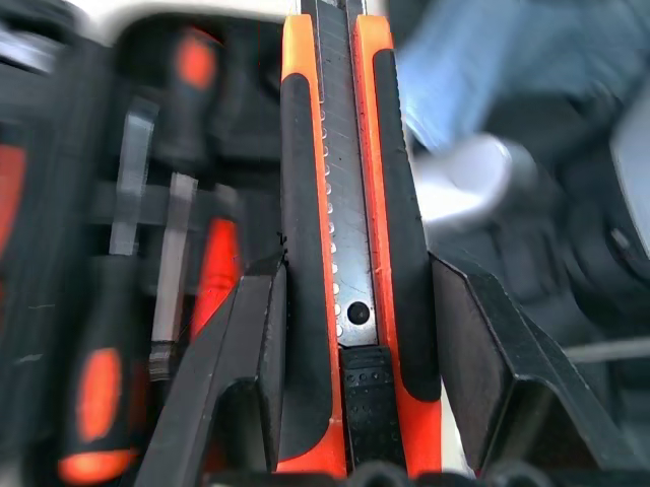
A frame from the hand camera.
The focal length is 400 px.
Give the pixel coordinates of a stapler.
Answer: This image doesn't seem to have a stapler in it.
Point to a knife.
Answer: (345,203)
